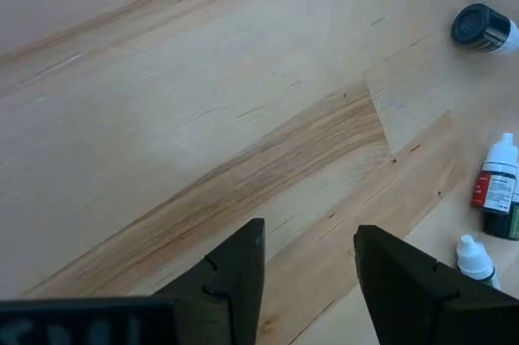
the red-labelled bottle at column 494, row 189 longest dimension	0.048 m
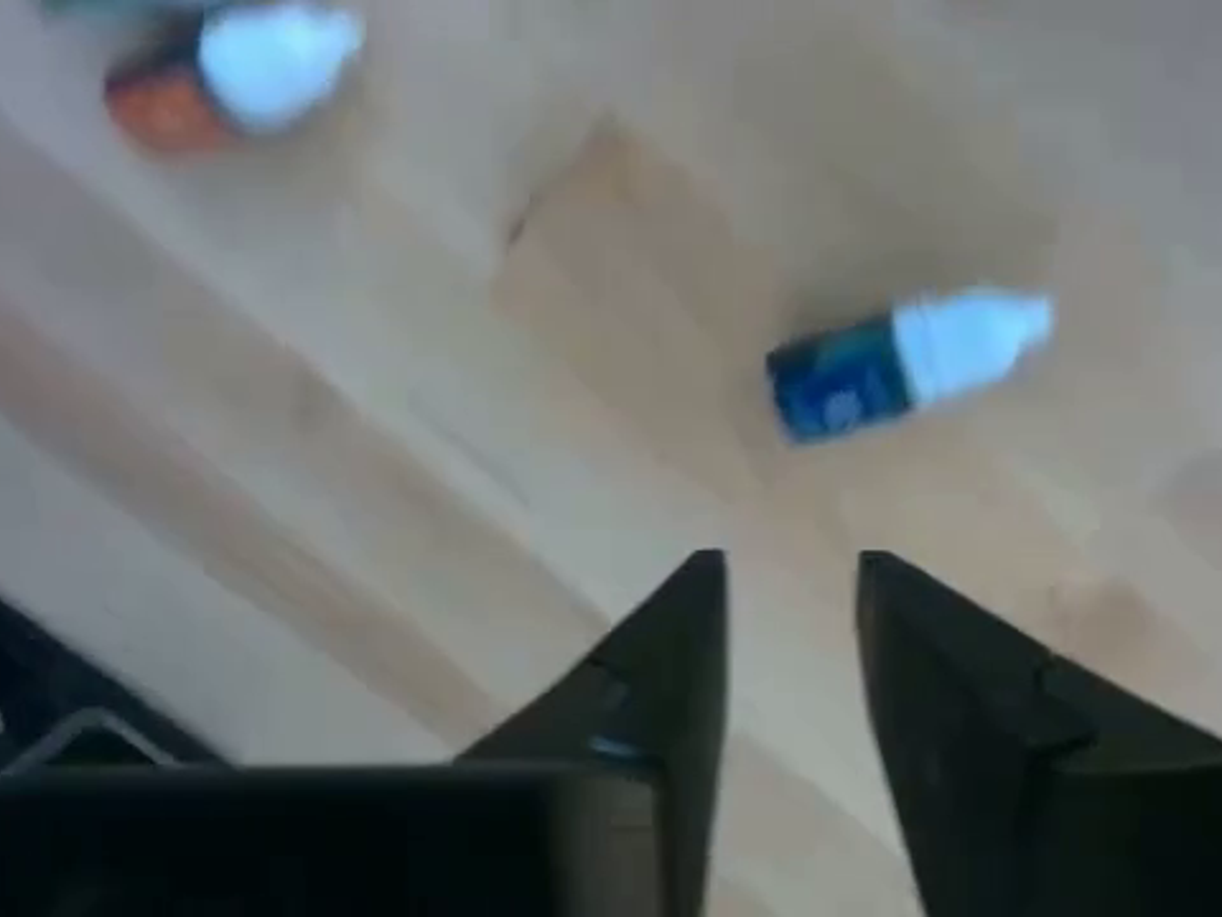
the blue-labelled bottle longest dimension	0.052 m
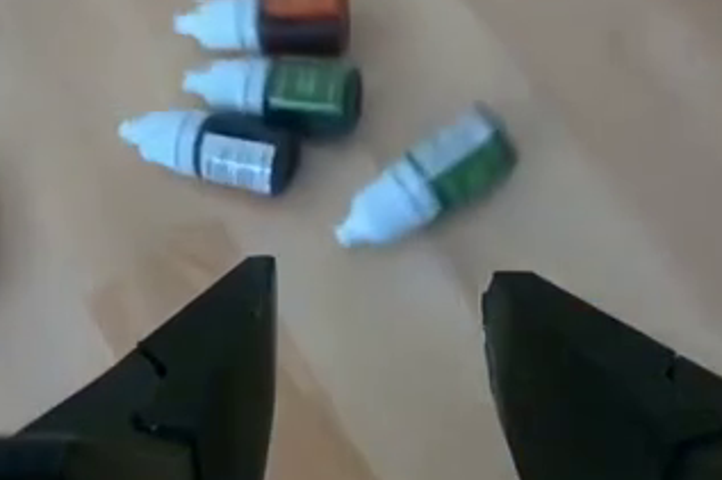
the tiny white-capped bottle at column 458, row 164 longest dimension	0.049 m
